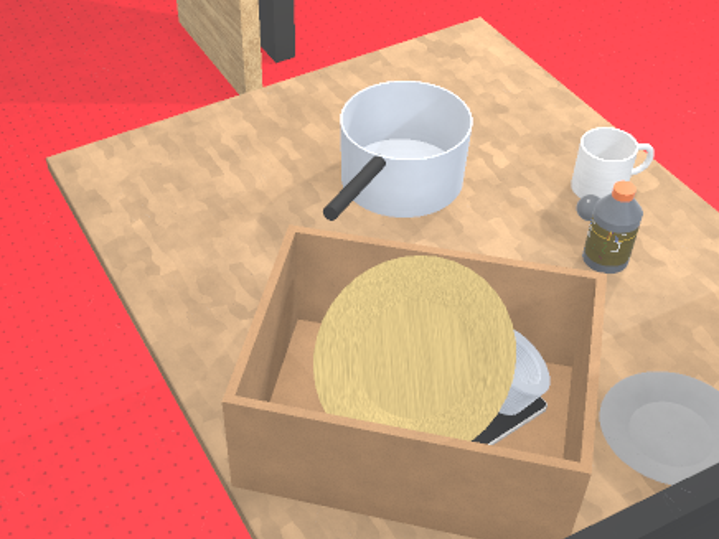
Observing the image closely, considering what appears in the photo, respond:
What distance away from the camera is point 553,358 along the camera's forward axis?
55.46 inches

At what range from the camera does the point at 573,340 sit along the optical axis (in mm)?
1377

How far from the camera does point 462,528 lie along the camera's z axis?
1215mm

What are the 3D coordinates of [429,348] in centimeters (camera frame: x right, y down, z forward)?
(8.3, 9.5, 124.9)

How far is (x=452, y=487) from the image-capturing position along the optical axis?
116.2 cm

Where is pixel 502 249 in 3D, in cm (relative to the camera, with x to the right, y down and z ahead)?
(21.0, -2.9, 157.5)

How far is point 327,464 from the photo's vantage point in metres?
1.18

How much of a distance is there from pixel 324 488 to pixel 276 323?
222mm

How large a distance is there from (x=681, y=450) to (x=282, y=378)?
1.670ft

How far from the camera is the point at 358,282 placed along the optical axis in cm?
128.9

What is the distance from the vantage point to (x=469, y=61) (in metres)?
1.92

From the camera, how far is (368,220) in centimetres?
161.6

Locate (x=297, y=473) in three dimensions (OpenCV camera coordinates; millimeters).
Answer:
(-72, 241, 1211)

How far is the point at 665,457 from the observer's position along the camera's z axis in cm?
131.2

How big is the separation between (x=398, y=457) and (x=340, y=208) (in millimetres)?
410
